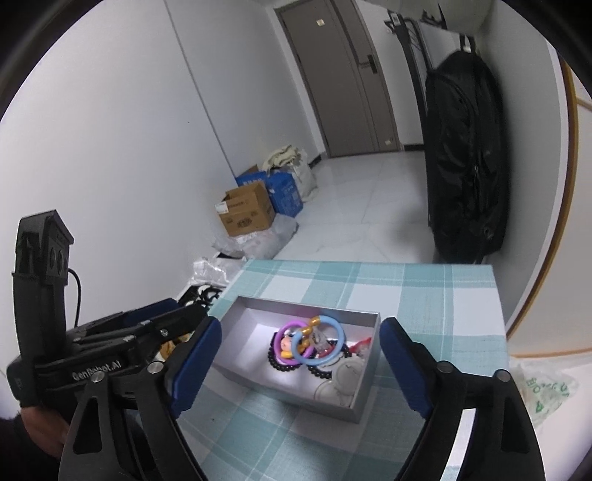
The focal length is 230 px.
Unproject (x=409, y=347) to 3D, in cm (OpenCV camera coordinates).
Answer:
(4.4, 3.7, 8.0)

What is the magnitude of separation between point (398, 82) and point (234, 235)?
2.074 meters

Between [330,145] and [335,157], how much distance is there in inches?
6.27

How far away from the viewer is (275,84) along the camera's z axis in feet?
5.444

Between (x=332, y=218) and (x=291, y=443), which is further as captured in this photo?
(x=332, y=218)

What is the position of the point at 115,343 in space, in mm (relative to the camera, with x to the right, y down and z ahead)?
(-98, 46, 84)

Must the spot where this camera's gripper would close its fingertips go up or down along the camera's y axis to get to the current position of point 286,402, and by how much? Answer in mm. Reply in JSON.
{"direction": "down", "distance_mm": 118}

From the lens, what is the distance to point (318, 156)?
2.457 m

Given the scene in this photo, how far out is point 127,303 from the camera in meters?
0.816

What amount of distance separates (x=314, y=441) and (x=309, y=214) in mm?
1411

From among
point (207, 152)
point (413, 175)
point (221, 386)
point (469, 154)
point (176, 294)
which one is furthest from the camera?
point (413, 175)

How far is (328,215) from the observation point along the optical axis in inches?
55.84

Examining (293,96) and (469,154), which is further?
(293,96)

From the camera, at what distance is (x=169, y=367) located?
0.067m

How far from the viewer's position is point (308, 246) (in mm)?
1214

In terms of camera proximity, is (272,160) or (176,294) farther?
(272,160)

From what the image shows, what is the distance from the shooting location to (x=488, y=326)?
7.55 inches

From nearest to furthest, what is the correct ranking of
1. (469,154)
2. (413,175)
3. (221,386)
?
(221,386), (469,154), (413,175)

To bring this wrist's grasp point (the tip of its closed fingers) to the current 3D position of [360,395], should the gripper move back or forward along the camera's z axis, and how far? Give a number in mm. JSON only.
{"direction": "forward", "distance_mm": 30}

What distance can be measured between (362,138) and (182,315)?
253.8 centimetres

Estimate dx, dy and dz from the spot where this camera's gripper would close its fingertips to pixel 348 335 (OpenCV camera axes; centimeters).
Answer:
(5.3, 5.2, 11.5)

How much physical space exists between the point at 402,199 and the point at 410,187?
0.661 feet

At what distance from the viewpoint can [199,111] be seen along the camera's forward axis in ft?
3.456

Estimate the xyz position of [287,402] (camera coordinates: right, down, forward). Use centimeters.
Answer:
(-1.3, 14.8, 19.9)

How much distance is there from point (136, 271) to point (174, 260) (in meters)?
0.223

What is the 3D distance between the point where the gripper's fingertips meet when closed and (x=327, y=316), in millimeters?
116

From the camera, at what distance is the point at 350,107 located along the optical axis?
1.974 m
